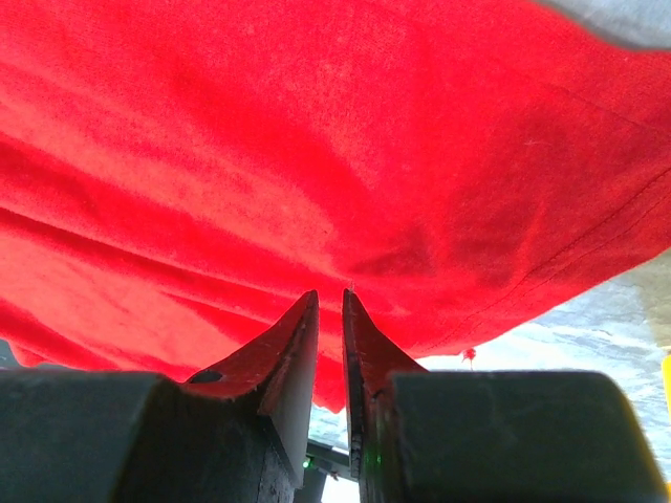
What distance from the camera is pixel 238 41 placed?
102 millimetres

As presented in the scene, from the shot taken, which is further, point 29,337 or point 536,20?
point 29,337

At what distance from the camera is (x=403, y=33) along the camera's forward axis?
91 millimetres

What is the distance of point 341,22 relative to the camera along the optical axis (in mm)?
93

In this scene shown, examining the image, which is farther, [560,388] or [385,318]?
[385,318]

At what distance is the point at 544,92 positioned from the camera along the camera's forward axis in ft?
0.306

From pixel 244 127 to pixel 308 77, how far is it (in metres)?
0.028

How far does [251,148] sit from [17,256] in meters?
0.194

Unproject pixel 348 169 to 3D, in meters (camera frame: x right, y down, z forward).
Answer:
(0.001, -0.025, 0.126)

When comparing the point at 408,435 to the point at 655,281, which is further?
the point at 655,281

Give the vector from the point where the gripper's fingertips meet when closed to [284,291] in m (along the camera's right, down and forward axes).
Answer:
(-0.020, 0.000, 0.028)

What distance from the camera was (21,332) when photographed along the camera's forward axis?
1.004 feet

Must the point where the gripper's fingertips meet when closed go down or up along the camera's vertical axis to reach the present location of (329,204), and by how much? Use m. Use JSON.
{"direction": "up", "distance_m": 0.033}

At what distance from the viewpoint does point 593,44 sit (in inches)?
3.26

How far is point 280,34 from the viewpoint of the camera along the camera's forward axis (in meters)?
0.098

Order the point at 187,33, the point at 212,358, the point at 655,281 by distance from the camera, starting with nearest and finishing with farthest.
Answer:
the point at 187,33, the point at 655,281, the point at 212,358

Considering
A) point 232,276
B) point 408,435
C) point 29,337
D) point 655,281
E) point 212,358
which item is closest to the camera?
point 408,435

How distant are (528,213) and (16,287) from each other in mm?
318

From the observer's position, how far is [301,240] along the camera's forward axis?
157mm

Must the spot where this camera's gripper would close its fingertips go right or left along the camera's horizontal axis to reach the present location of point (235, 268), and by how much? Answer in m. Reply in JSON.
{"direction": "left", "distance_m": 0.041}

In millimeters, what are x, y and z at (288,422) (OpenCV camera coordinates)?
(-11, 35, 83)

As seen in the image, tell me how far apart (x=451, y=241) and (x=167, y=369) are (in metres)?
0.273

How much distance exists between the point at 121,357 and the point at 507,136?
334 millimetres

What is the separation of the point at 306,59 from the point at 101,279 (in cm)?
19.4

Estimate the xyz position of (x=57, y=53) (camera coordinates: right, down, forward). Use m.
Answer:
(-0.080, -0.054, 0.113)

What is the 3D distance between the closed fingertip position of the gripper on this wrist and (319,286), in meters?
0.027

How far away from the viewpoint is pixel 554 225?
0.123 m
